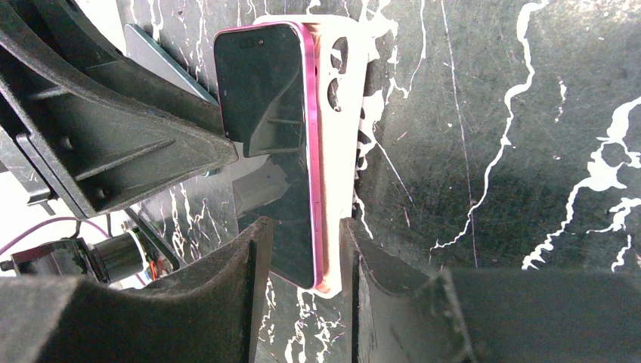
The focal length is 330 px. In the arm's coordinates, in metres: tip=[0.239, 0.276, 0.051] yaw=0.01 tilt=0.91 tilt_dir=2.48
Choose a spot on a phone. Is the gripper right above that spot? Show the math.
Phone: pixel (264, 91)
Going straight down, the gripper lands at: (348, 203)
Error right in the picture ≈ -0.041 m
Error up in the picture ≈ 0.055 m
Picture right, in the arm's axes = (cos(yaw), sin(yaw)) = (cos(0.01), sin(0.01)) = (1.000, 0.010)
Picture up, in the arm's axes = (-sin(yaw), cos(yaw)) = (-0.010, 1.000)
Move = error right × picture right + error up × picture up = -0.041 × (1.000, 0.010) + 0.055 × (-0.010, 1.000) = (-0.042, 0.055) m
Target = tip + move = (0.239, 0.276) + (-0.042, 0.055) = (0.197, 0.331) m
Length of the move = √((-0.042)² + 0.055²) = 0.069 m
Lined up (within 0.02 m)? 0.069 ≥ 0.02, so no
